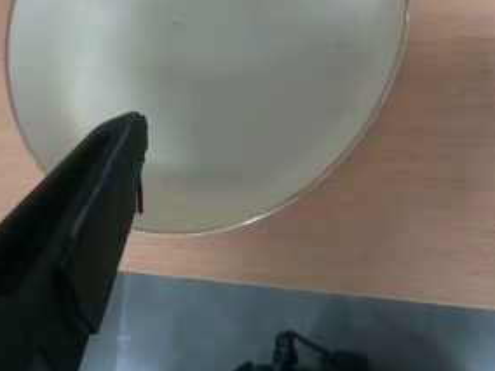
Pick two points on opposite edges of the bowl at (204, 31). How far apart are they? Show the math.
Physical size ≈ 13.8 cm
Opposite edges: (9, 31), (403, 31)
Size in pixels = 403 − 9 = 394 px
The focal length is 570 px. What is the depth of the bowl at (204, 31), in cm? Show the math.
Distance = focal length × physical size ÷ size in pixels = 570 × 13.8 ÷ 394 = 20.0 cm
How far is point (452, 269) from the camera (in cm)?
16.3
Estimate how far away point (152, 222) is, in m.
0.18
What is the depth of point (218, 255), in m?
0.18
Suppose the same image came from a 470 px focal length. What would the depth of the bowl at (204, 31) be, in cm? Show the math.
Distance = focal length × physical size ÷ size in pixels = 470 × 13.8 ÷ 394 = 16.5 cm
